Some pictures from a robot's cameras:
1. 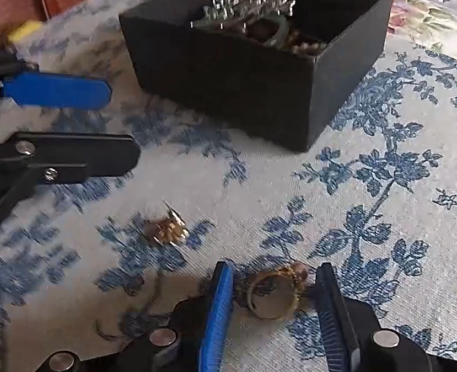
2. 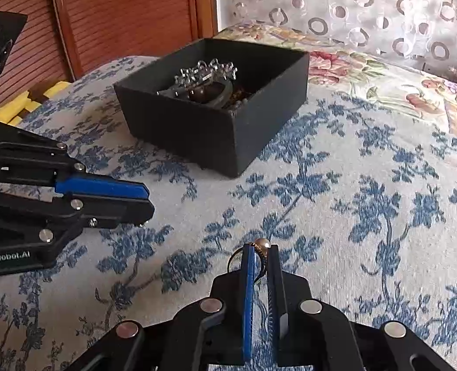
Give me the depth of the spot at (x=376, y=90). 85.3 centimetres
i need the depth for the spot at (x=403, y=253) 13.9 centimetres
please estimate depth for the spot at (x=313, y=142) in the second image 21.7 centimetres
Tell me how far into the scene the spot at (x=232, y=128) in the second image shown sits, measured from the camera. 16.1 centimetres
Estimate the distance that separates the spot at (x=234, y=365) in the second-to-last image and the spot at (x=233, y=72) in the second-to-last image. 12.7 centimetres
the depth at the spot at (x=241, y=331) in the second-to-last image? 11.9 centimetres
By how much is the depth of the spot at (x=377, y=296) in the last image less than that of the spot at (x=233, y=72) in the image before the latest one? 3.1 centimetres
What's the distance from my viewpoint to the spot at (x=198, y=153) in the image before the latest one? 17.8 centimetres
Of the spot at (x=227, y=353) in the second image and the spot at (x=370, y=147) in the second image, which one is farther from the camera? the spot at (x=370, y=147) in the second image
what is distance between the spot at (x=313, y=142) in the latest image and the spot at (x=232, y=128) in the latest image 8.9 centimetres
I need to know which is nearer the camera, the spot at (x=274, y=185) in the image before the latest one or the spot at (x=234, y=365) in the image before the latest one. the spot at (x=234, y=365) in the image before the latest one
